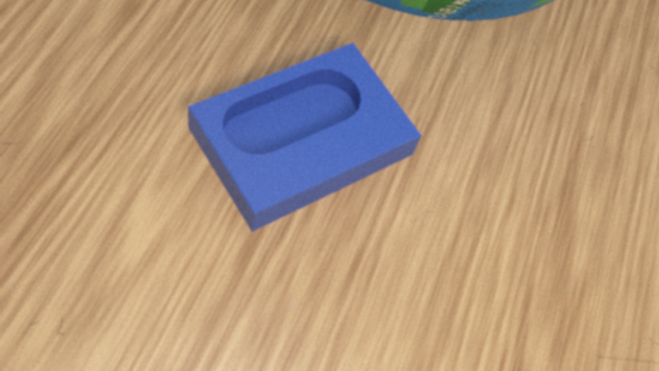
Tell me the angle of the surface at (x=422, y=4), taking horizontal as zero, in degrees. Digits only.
69
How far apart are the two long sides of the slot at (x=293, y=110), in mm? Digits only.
24
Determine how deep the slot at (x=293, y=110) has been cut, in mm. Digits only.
9
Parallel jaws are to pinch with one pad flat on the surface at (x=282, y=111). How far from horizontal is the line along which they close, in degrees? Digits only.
90
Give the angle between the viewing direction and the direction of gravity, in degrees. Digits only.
30
